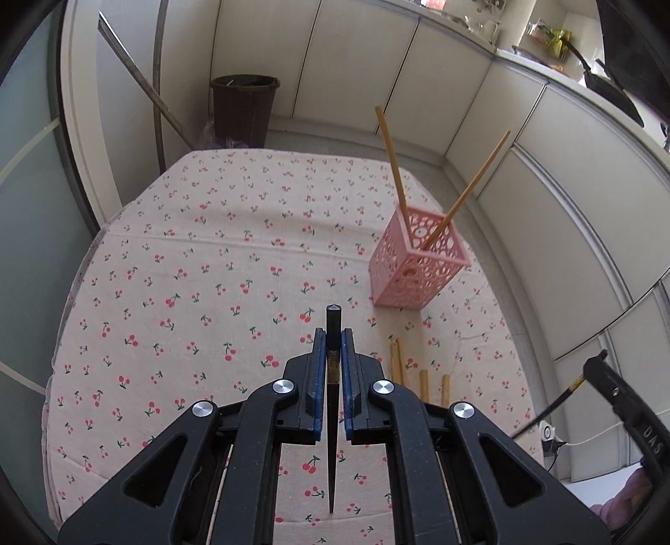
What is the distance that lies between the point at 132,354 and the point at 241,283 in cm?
14.9

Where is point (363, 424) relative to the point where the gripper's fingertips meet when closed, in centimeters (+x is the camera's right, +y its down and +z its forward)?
(0.8, 0.8, -6.6)

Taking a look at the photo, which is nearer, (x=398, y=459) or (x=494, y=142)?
(x=398, y=459)

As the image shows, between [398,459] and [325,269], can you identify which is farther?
[325,269]

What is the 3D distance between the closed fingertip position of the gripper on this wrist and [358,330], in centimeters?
15.3

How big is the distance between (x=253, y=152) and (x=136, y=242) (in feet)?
0.897

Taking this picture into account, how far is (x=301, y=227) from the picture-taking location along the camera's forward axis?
346 millimetres

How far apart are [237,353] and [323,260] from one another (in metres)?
0.157

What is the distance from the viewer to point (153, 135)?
51.7 cm

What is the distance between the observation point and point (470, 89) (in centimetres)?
86.2

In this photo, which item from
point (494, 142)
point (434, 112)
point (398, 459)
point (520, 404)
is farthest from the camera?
point (434, 112)

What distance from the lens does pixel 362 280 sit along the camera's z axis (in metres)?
0.323

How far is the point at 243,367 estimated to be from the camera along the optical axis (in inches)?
8.79

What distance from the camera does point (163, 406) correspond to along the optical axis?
0.576 ft

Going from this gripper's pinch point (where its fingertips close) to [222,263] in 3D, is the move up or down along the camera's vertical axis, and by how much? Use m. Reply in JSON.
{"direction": "up", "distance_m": 0.047}

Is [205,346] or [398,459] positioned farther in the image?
[205,346]

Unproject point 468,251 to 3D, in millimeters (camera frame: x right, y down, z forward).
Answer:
(245, -41, 429)

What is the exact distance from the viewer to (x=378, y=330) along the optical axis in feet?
0.934

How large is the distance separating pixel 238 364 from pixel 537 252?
0.896 metres

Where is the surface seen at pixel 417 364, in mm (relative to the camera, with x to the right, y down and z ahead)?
(93, 103, 269)

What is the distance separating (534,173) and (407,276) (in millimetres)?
817

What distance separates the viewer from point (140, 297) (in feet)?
0.752

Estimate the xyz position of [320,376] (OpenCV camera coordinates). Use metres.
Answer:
(-0.005, 0.036, 0.086)

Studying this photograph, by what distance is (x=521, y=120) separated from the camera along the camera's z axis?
2.161ft

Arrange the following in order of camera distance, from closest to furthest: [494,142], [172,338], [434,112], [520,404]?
[172,338]
[520,404]
[494,142]
[434,112]

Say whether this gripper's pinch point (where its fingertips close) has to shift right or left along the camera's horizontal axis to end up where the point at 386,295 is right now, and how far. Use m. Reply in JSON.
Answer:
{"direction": "right", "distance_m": 0.058}

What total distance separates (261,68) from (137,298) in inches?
40.93
